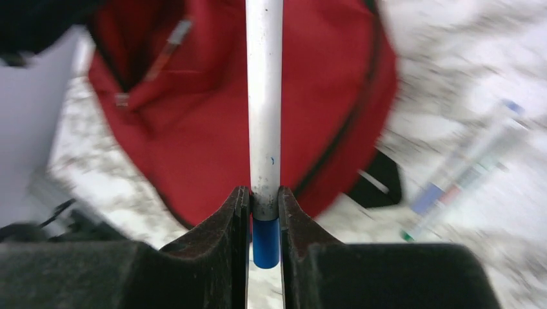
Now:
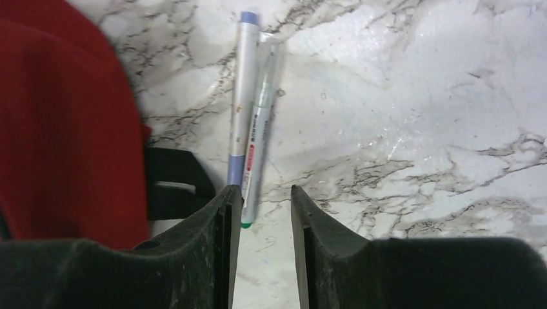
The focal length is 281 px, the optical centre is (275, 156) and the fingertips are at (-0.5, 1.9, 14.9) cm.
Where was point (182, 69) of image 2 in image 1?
[433, 113]
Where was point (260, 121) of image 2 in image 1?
[475, 176]
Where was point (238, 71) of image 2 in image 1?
[479, 137]
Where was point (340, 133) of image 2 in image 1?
[540, 217]
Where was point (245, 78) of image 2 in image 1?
[486, 146]
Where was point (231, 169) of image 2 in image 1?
[427, 195]
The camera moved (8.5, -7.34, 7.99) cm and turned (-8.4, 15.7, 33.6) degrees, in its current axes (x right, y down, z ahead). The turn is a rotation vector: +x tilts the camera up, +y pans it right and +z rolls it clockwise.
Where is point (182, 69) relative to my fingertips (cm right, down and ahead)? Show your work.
In image 1: (433, 113)
Lens distortion: small
Corrected for the turn = (433, 113) rotated by (8.4, -15.7, -33.6) degrees = (295, 21)
Shift in x = 295 - 182 = 113 px
Pixels from centre = 295 - 275 = 20 px
Depth = (focal length · move right - pixels from centre · move ahead) / shift = (281 · 8.5 - 20 · 7.99) / 113 = (2388.5 - 159.8) / 113 = 2228.7 / 113 = 19.7 cm
Right of the camera = (x - centre x) · depth / focal length = (182 - 275) · 19.7 / 281 = -6.5 cm
Down from the camera = (y - centre y) · depth / focal length = (69 - 156) · 19.7 / 281 = -6.1 cm
From the fingertips = (right, down, depth) - fingertips = (-6.5, -6.1, 19.7) - (-0.5, 1.9, 14.9) = (-6.0, -8.0, 4.8) cm
If I closed now, would that point be between the fingertips? no
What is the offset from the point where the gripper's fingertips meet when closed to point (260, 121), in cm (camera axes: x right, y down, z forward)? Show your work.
In image 1: (475, 176)
Lens distortion: small
Corrected for the turn = (475, 176) rotated by (8.4, -15.7, -33.6) degrees = (353, 55)
Shift in x = 353 - 260 = 93 px
Pixels from centre = 353 - 275 = 78 px
Depth = (focal length · move right - pixels from centre · move ahead) / shift = (281 · 8.5 - 78 · 7.99) / 93 = (2388.5 - 623.22) / 93 = 1765.28 / 93 = 19.0 cm
Right of the camera = (x - centre x) · depth / focal length = (260 - 275) · 19.0 / 281 = -1.0 cm
Down from the camera = (y - centre y) · depth / focal length = (121 - 156) · 19.0 / 281 = -2.4 cm
From the fingertips = (right, down, depth) - fingertips = (-1.0, -2.4, 19.0) - (-0.5, 1.9, 14.9) = (-0.5, -4.3, 4.1) cm
If I closed now, would that point be between the fingertips? no
